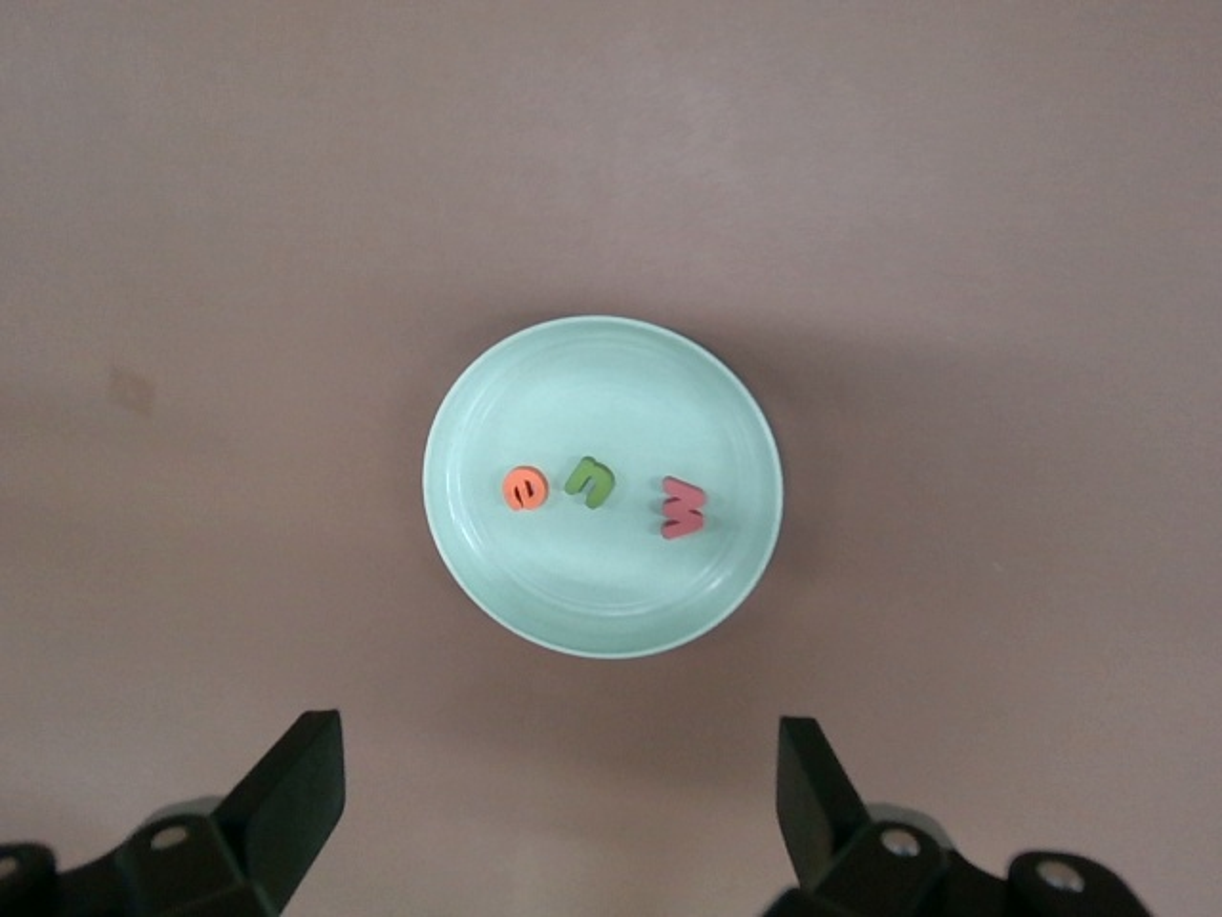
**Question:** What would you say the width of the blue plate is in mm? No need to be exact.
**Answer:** 196 millimetres

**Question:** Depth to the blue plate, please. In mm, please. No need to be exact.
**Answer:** 407 millimetres

